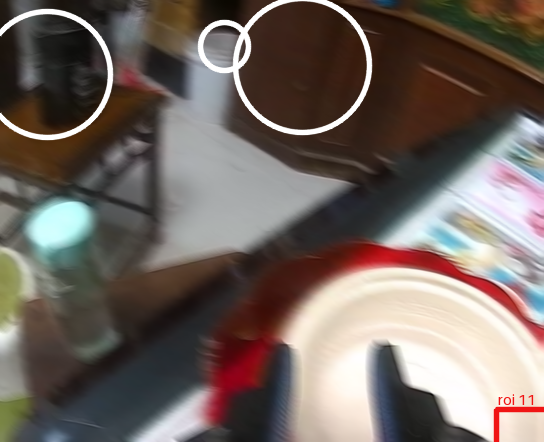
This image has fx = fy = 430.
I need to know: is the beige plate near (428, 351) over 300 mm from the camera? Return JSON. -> {"value": false}
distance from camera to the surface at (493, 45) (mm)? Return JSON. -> {"value_mm": 1157}
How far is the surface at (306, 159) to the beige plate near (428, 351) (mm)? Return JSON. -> {"value_mm": 1499}
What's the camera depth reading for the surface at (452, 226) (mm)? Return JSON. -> {"value_mm": 344}
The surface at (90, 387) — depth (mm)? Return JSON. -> {"value_mm": 188}
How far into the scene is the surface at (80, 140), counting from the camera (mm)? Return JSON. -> {"value_mm": 813}
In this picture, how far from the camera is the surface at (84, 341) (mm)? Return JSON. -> {"value_mm": 432}
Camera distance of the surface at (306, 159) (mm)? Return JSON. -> {"value_mm": 1655}
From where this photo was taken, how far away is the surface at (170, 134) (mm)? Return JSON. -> {"value_mm": 1784}
